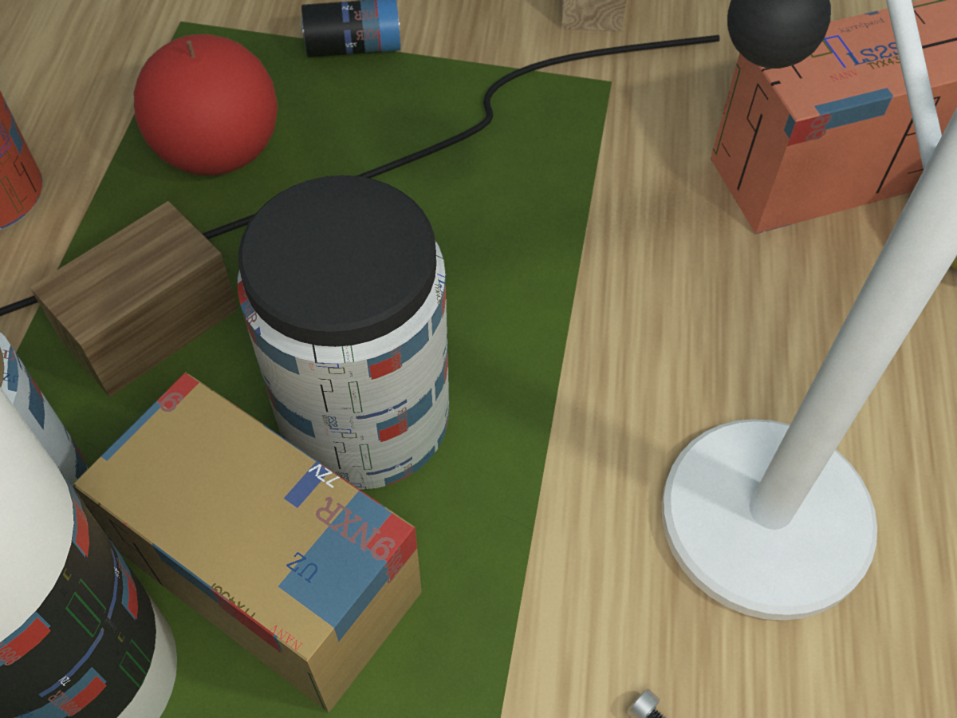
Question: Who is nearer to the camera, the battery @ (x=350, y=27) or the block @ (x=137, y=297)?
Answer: block

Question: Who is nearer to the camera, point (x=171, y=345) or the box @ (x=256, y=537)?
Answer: box @ (x=256, y=537)

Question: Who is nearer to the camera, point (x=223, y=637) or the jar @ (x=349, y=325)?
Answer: jar @ (x=349, y=325)

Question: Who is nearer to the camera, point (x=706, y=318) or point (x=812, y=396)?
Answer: point (x=812, y=396)

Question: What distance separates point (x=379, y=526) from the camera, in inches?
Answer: 17.7

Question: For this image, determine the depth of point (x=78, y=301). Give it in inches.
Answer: 21.4

